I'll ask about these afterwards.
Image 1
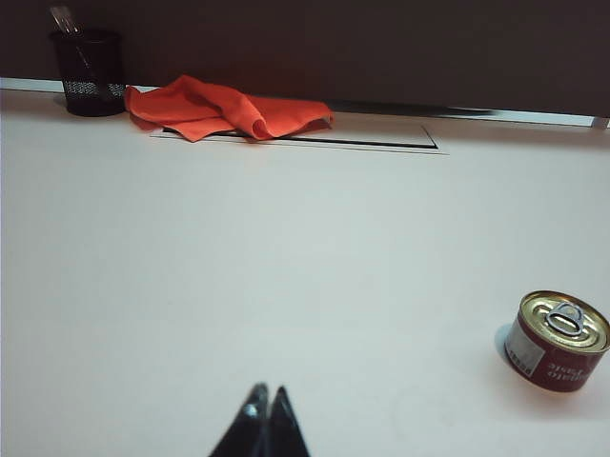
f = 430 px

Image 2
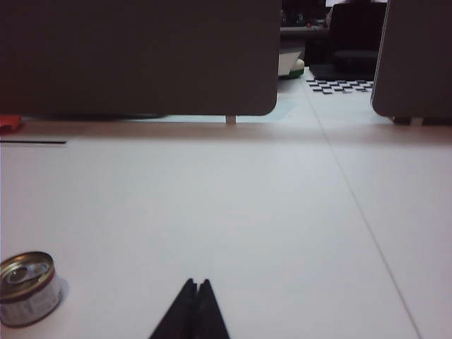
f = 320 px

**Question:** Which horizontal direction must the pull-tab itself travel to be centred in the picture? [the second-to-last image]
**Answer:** left

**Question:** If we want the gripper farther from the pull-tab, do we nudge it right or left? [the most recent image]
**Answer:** right

